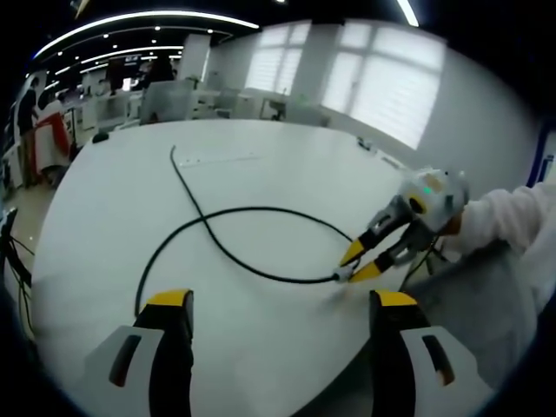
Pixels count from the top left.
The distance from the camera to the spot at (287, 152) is 74.1 centimetres.
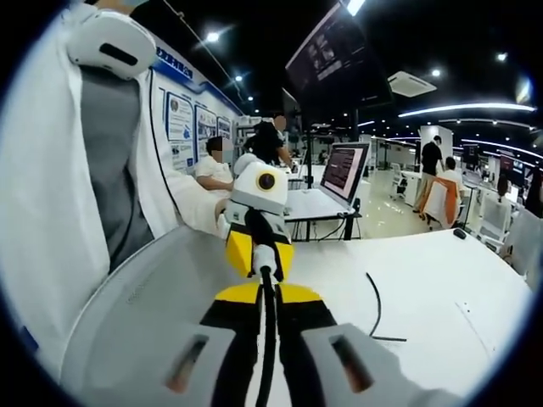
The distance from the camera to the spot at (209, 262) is 33.2 centimetres.
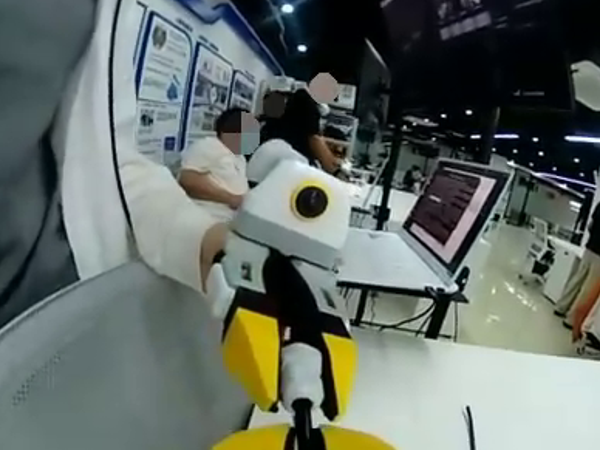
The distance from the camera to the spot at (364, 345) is 59.0 centimetres.
